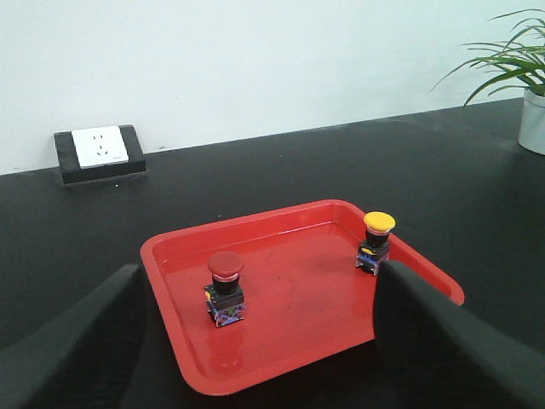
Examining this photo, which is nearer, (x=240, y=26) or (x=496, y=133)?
(x=240, y=26)

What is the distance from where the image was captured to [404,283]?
0.337 feet

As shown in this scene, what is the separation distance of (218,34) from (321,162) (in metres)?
0.342

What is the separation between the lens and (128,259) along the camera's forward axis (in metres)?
0.576

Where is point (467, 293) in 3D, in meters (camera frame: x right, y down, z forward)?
(0.257, 0.135, 0.538)

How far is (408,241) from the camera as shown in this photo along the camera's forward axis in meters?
0.636

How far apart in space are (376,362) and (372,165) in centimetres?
51.9

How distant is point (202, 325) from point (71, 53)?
0.568 meters

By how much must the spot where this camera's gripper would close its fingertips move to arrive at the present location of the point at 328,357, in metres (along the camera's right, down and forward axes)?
(0.065, 0.145, 0.314)

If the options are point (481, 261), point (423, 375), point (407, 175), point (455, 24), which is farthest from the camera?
point (455, 24)

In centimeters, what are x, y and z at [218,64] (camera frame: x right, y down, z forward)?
(-9.9, -26.1, 90.1)

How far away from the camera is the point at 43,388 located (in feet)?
0.211

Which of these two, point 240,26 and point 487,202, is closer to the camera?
point 487,202

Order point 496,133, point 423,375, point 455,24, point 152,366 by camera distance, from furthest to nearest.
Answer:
point 455,24, point 496,133, point 152,366, point 423,375

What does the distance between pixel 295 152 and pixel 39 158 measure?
20.48 inches

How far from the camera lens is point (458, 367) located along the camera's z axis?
7.8 cm

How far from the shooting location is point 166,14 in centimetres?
81.1

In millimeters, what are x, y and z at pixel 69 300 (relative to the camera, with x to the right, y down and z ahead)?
(-231, 135, 501)

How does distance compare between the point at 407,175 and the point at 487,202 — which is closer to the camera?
the point at 487,202

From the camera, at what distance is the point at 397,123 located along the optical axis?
3.771 ft

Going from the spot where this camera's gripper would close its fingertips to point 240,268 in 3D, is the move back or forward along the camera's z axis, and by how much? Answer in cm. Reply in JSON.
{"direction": "forward", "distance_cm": 31.9}

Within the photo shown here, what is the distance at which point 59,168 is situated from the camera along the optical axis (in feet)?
2.717

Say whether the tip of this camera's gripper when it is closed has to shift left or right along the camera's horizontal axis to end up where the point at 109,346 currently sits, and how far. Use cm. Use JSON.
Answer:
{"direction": "left", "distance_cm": 3.4}

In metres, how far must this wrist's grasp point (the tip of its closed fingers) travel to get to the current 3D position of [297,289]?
0.416

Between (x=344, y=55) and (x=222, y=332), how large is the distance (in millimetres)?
798

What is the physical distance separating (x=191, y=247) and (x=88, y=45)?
0.449 m

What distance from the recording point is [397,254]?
564 millimetres
